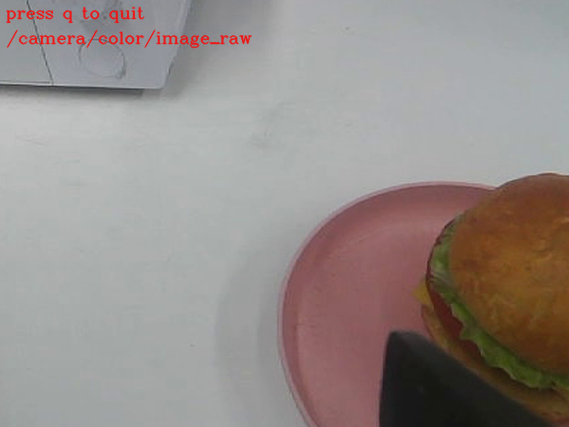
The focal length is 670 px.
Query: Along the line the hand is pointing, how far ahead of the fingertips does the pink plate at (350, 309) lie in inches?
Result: 9.3 inches
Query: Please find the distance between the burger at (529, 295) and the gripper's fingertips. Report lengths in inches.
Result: 8.8 inches
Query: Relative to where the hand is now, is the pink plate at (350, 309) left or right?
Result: right
